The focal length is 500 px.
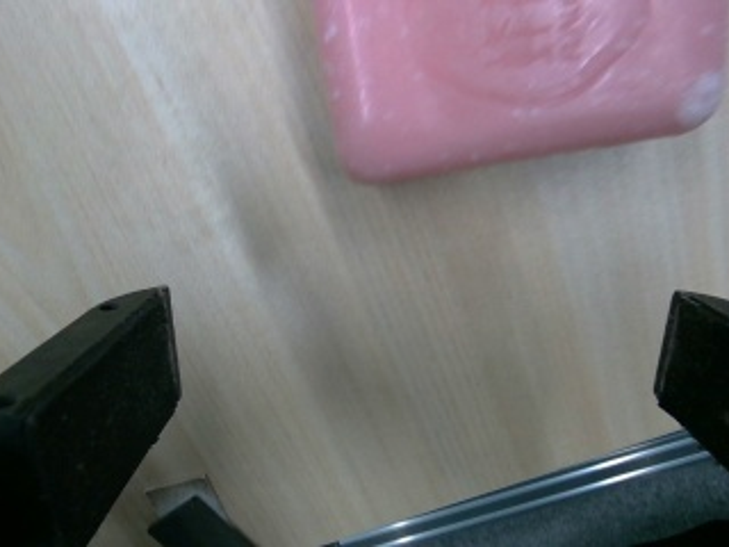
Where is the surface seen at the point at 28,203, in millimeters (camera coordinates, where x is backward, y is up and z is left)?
(-128, 18, 87)

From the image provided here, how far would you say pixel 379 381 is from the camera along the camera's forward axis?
0.474 feet

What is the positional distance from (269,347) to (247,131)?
59 mm

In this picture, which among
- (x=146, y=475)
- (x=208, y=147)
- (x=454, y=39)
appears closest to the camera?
(x=454, y=39)

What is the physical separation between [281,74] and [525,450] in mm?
128

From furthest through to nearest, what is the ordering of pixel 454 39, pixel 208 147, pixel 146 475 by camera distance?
pixel 146 475 > pixel 208 147 > pixel 454 39

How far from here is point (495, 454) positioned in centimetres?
15.3

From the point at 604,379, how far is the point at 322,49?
0.390ft

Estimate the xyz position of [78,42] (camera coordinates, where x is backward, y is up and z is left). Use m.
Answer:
(-0.116, 0.054, 0.067)

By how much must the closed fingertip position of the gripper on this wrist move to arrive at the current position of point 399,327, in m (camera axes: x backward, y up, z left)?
(-0.027, -0.009, 0.001)

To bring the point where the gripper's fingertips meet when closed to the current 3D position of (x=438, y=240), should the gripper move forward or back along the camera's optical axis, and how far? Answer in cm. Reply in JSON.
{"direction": "forward", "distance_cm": 1.8}

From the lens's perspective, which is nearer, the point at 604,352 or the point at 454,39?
the point at 454,39

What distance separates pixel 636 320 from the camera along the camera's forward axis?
0.14 metres

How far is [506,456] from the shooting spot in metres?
0.15

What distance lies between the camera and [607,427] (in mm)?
149

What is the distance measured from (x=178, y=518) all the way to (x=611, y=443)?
140 mm

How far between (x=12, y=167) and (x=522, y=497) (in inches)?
6.85

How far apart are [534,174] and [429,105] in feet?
0.15

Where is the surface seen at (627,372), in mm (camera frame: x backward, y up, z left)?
(-143, -29, -77)

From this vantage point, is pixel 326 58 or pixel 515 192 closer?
pixel 326 58

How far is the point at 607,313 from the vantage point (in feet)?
0.45

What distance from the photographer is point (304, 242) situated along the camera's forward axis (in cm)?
13.1

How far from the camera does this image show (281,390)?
0.15 metres

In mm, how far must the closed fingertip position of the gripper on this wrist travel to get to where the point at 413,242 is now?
24

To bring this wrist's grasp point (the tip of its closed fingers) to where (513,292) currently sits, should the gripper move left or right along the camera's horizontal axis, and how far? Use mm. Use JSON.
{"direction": "right", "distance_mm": 30}

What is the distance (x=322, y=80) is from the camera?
118 mm

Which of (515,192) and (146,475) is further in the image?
(146,475)
